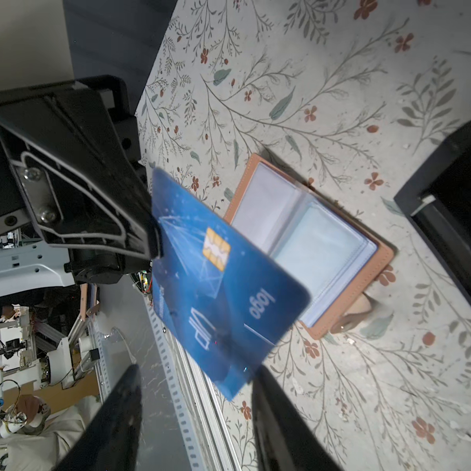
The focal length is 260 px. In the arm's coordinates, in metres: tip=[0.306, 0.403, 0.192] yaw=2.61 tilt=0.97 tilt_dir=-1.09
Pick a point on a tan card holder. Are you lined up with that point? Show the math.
Tan card holder: at (382, 256)
Spot straight below the gripper: (212, 376)
Error right in the image ≈ 0.003 m
Error up in the image ≈ 0.033 m
Image right, in the arm's axes = (cos(yaw), sin(yaw)) = (cos(2.61), sin(2.61)) = (-0.862, 0.507)
Image up, in the arm's axes = (-sin(yaw), cos(yaw)) = (-0.507, -0.862)
Move = error right * image right + error up * image up = 0.003 * (-0.862, 0.507) + 0.033 * (-0.507, -0.862) = (-0.019, -0.027) m
Goal = tip + move = (0.306, 0.403) + (-0.019, -0.027) = (0.287, 0.376) m
Length of the move = sqrt((-0.019)^2 + (-0.027)^2) = 0.033 m
Lined up (within 0.02 m)? 0.033 >= 0.02, so no
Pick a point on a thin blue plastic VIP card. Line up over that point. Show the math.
Thin blue plastic VIP card: at (228, 301)
Spot straight below the gripper: (212, 376)
Error right in the image ≈ 0.015 m
Error up in the image ≈ 0.030 m
Image right, in the arm's axes = (cos(yaw), sin(yaw)) = (cos(2.61), sin(2.61)) = (-0.862, 0.507)
Image up, in the arm's axes = (-sin(yaw), cos(yaw)) = (-0.507, -0.862)
Move = error right * image right + error up * image up = 0.015 * (-0.862, 0.507) + 0.030 * (-0.507, -0.862) = (-0.028, -0.018) m
Goal = tip + move = (0.306, 0.403) + (-0.028, -0.018) = (0.278, 0.385) m
Length of the move = sqrt((-0.028)^2 + (-0.018)^2) = 0.033 m
Lined up to begin with (within 0.02 m)? 0.033 >= 0.02, so no
